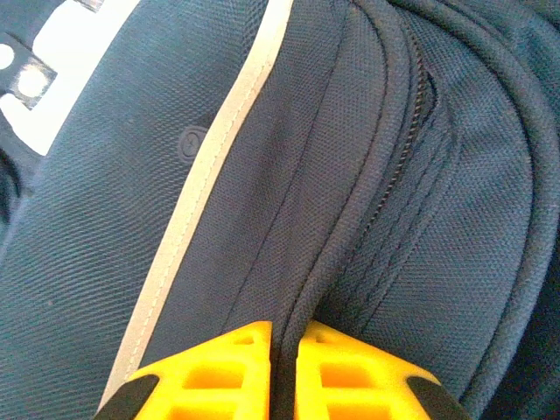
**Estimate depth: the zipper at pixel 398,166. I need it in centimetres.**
8.7 cm from the camera.

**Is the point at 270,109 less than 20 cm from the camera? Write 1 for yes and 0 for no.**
1

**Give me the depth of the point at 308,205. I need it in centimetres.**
Roughly 8.6 cm from the viewpoint.

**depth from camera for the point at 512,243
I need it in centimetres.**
Roughly 8.6 cm from the viewpoint.

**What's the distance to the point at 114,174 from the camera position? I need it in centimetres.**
The camera is 13.0 cm from the point at 114,174.

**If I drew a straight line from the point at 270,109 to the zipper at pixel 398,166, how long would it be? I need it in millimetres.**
It's about 45 mm.

